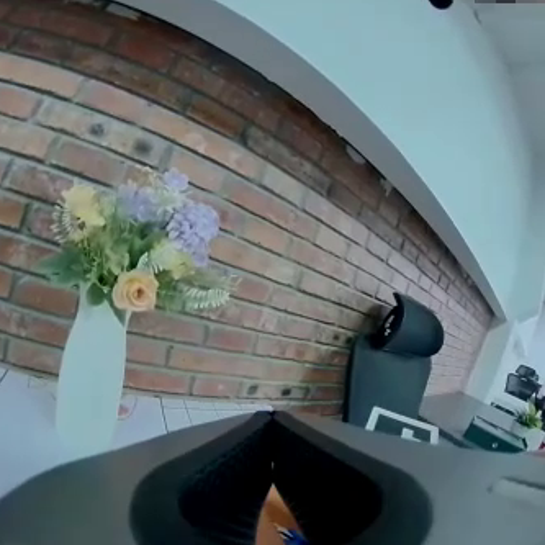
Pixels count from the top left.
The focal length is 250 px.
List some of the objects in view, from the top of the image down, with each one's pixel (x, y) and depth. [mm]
artificial flower bouquet: [144, 244]; 238 mm
white vase: [94, 355]; 264 mm
black office chair: [390, 367]; 662 mm

